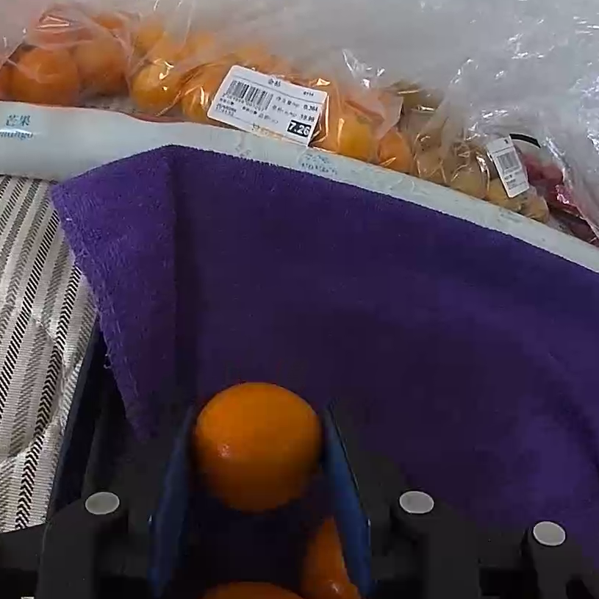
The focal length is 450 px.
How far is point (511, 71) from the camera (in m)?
0.236
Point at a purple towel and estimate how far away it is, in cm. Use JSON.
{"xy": [411, 320], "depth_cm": 18.2}
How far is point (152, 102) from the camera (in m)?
0.227
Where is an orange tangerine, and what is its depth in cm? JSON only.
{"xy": [259, 442], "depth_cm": 10.2}
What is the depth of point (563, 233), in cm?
23.0
